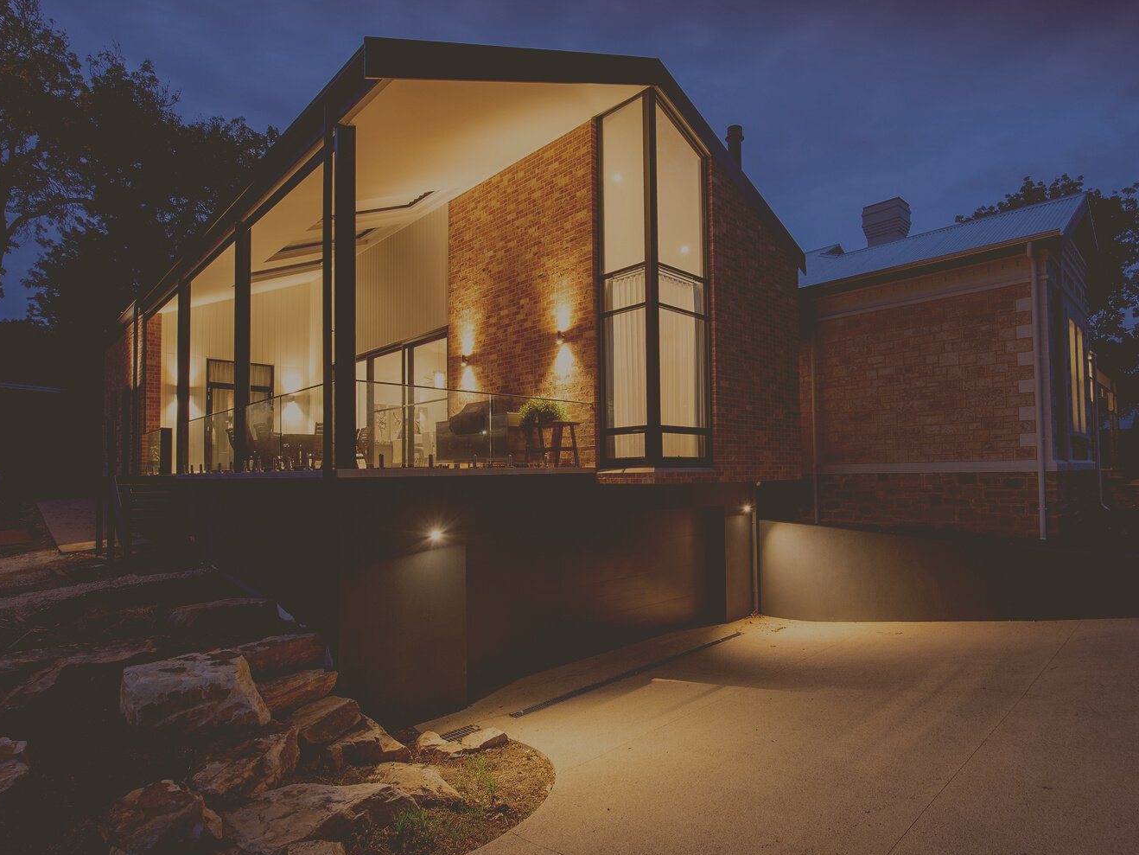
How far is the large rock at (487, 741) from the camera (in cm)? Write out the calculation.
Edge pixels: (460, 745), (506, 734)
Real size ≈ 37.9 cm
Apparent size = √((506 − 460)² + (745 − 734)²) = 47 px
Focal length ≈ 660 px
Depth = focal length × real size / apparent size = 660 × 37.9 / 47 = 532.2 cm
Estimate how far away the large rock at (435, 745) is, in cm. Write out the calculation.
Edge pixels: (414, 744), (462, 747)
Real size ≈ 37.8 cm
Apparent size = √((462 − 414)² + (747 − 744)²) = 48 px
Depth = focal length × real size / apparent size = 660 × 37.8 / 48 = 519.7 cm
